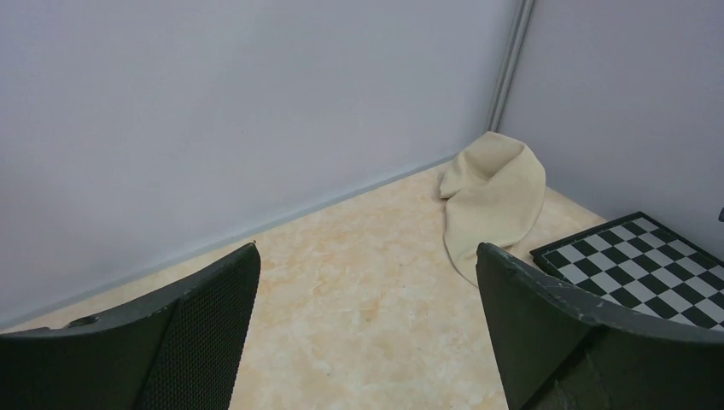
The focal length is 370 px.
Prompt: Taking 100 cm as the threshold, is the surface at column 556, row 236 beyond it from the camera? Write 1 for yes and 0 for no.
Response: 0

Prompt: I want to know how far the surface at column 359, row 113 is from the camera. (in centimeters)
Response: 71.5 cm

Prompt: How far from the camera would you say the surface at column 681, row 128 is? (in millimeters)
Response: 663 mm

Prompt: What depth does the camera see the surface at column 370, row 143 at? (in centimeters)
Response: 77.5 cm

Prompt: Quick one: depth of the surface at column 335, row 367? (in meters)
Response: 0.492 m

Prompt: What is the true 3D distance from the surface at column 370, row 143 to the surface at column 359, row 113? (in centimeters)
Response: 8.0 cm

